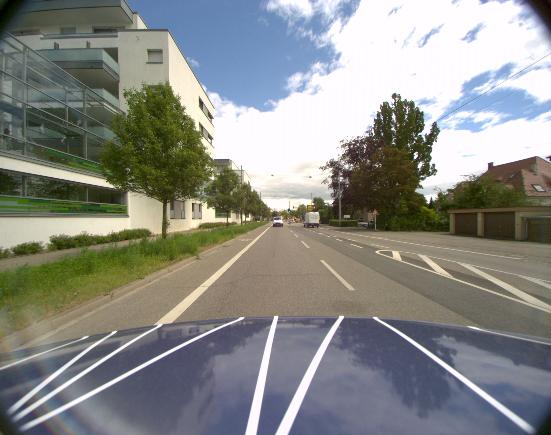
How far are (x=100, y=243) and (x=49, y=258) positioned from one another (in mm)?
3330

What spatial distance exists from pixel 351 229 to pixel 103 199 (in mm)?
32928

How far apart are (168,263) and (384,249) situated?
459 inches

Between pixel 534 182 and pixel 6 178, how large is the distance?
187 feet

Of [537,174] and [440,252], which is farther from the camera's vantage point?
[537,174]

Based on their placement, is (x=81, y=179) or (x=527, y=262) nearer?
(x=527, y=262)

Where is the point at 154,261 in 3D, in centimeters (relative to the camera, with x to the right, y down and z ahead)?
(-463, 158, 735)

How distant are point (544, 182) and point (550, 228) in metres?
25.8

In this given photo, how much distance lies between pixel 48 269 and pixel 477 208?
3620 centimetres

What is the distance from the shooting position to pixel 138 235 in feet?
48.1

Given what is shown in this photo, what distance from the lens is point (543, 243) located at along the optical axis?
13585 millimetres

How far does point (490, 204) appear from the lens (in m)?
22.9

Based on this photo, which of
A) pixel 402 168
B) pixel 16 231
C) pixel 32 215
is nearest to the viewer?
pixel 16 231

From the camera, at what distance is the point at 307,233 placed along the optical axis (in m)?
24.0

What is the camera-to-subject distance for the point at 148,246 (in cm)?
760

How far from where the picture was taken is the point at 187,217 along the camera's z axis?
84.5ft

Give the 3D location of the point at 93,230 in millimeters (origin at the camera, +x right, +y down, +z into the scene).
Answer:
(-12092, 717, 12771)

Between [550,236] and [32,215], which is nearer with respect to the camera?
[32,215]

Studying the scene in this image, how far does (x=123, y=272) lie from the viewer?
586 cm

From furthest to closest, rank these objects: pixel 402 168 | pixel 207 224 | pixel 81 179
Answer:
pixel 207 224 → pixel 402 168 → pixel 81 179

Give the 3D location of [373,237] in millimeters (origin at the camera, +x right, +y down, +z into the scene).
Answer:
(9807, 1867, 19650)

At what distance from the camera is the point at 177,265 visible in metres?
6.86

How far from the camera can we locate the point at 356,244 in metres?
14.0
